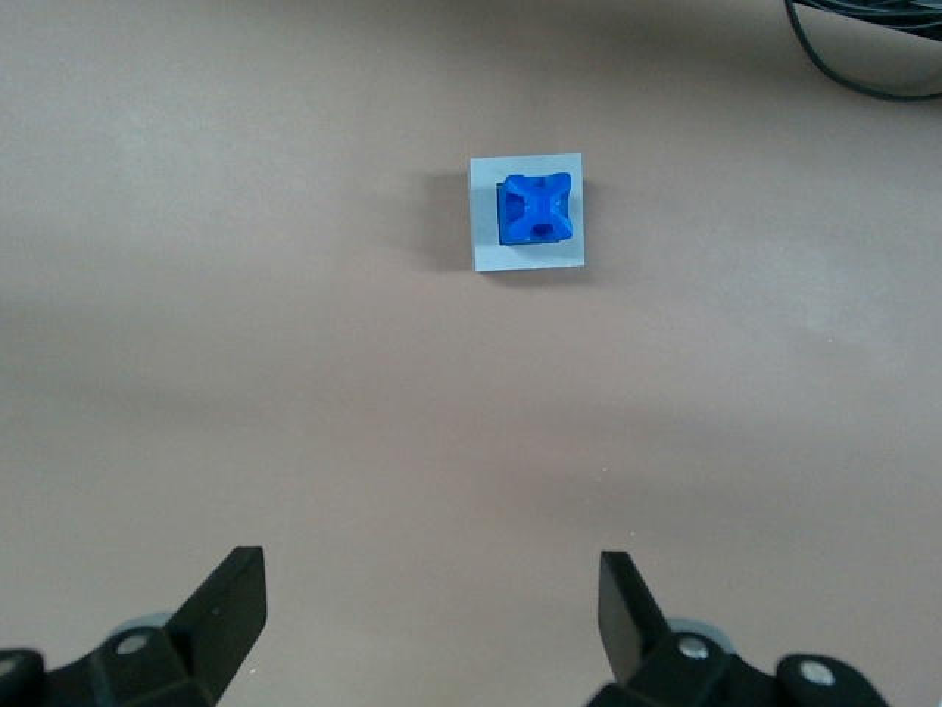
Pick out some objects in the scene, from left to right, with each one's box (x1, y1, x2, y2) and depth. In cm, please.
- light blue square block: [468, 153, 584, 272]; 45.7 cm
- blue plastic block: [497, 172, 573, 246]; 39.4 cm

